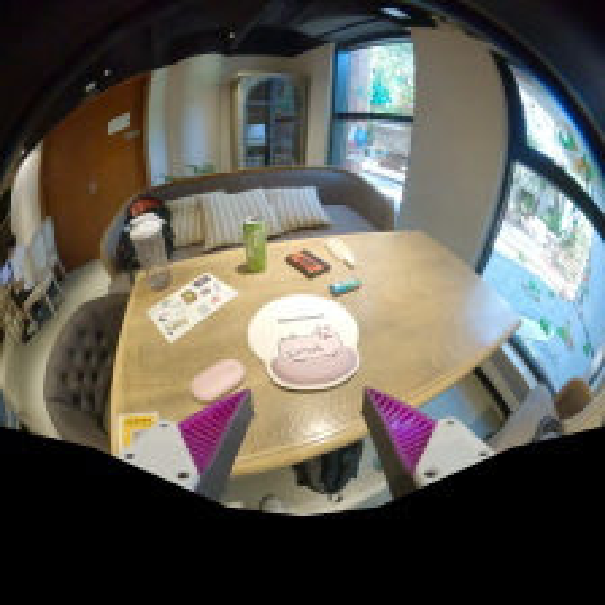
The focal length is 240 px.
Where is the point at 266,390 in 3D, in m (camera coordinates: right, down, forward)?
(-0.064, 0.154, 0.390)

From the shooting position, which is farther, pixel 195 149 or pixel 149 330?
pixel 195 149

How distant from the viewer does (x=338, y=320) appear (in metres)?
0.52

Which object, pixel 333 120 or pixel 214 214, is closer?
pixel 214 214

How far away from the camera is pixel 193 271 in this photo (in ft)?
2.16

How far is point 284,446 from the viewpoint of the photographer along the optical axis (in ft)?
1.02

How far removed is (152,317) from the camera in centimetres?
50.6

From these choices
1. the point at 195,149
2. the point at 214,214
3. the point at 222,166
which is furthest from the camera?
the point at 222,166

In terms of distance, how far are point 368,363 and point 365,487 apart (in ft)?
2.34

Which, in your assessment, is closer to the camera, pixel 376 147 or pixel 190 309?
pixel 190 309

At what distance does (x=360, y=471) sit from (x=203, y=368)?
812 mm

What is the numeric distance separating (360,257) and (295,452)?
0.61 metres

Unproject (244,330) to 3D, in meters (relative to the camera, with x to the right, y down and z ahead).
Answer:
(-0.125, 0.061, 0.491)

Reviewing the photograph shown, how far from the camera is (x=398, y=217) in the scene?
5.053 ft

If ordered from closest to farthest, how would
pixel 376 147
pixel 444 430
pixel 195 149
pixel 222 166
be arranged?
1. pixel 444 430
2. pixel 376 147
3. pixel 195 149
4. pixel 222 166

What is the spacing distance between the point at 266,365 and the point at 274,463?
0.18 metres

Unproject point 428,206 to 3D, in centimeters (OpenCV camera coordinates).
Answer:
(80.6, -61.5, 127.9)

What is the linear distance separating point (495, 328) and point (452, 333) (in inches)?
7.27

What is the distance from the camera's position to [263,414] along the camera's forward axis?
35.4cm

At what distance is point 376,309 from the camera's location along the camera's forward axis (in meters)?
0.56

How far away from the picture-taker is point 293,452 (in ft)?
1.00

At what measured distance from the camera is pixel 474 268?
114.6 centimetres

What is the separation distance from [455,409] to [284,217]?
1.52 metres
